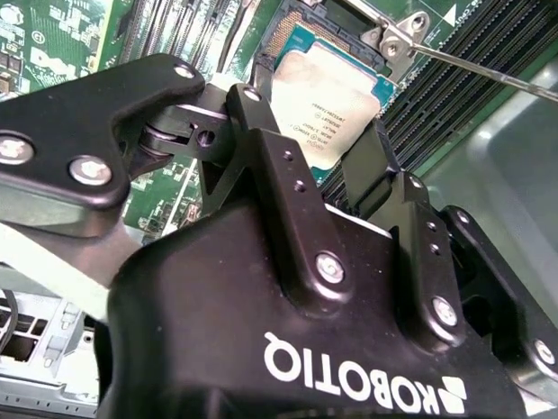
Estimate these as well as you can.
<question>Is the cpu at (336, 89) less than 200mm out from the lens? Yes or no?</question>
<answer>Yes</answer>
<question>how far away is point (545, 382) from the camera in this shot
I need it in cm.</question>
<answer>7.6cm</answer>
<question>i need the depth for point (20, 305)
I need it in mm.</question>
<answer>230mm</answer>
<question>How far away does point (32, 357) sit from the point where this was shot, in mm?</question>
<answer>217mm</answer>
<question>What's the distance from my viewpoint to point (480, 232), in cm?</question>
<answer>10.9cm</answer>
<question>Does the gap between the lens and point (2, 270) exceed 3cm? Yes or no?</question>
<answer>Yes</answer>
